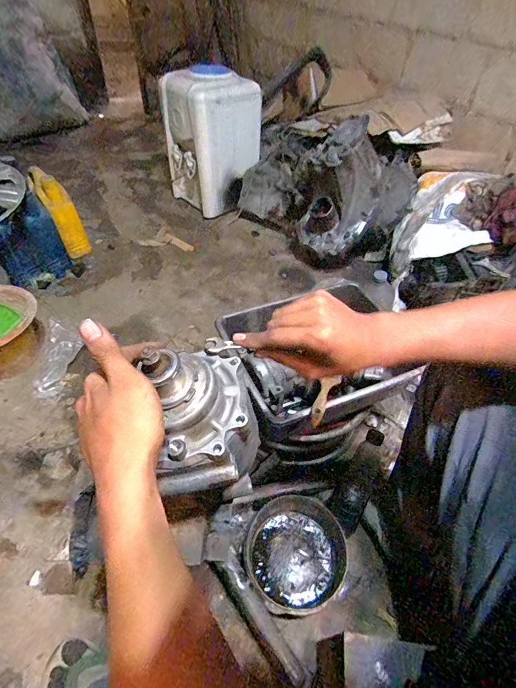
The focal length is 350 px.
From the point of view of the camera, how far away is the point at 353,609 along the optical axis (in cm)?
65.6

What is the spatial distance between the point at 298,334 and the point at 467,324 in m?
0.187

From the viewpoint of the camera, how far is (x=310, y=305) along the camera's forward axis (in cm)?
34.1

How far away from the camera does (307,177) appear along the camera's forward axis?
1214mm

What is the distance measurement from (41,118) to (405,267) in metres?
2.050

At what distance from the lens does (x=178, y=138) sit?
1.392 m

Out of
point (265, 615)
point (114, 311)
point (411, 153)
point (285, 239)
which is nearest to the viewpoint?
point (265, 615)

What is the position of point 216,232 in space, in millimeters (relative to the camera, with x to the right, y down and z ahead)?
(-176, -476, 1504)

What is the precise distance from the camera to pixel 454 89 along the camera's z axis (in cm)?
135.1

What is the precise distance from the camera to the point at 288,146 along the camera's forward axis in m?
1.419

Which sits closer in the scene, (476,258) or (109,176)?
(476,258)

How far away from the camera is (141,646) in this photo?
184 millimetres

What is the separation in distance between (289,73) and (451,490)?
5.763 ft

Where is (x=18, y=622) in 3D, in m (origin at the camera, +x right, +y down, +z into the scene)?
(-0.424, 0.493, 0.623)

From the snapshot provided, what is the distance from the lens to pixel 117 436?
0.249 m

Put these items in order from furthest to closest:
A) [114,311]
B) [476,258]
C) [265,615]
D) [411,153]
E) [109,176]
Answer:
1. [109,176]
2. [411,153]
3. [114,311]
4. [476,258]
5. [265,615]

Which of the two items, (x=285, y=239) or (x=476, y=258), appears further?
(x=285, y=239)

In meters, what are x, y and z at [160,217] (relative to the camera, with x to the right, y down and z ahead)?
(-0.421, -0.548, 1.518)

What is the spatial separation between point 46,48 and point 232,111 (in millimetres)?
1371

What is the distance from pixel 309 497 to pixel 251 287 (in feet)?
2.550

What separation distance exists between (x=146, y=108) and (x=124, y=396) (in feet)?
8.289

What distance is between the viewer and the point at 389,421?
0.922 meters

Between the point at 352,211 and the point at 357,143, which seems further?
the point at 352,211
